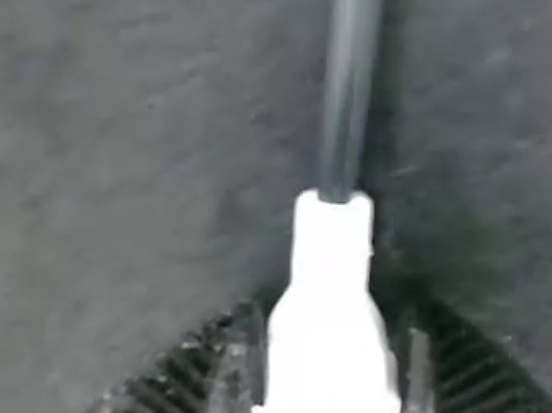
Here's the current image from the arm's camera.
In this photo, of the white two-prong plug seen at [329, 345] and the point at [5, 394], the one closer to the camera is the white two-prong plug seen at [329, 345].
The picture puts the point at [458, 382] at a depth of ten centimetres.
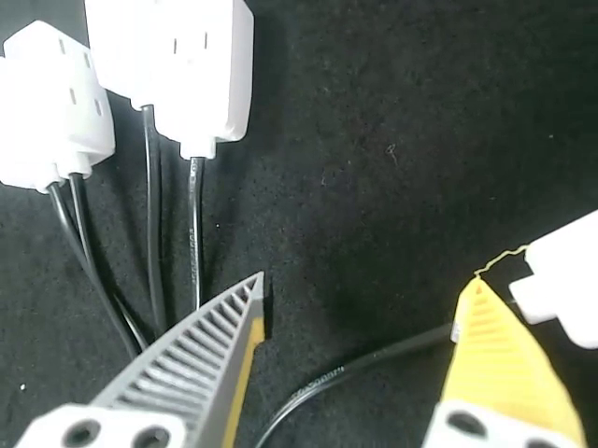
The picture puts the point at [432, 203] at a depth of thirteen centimetres.
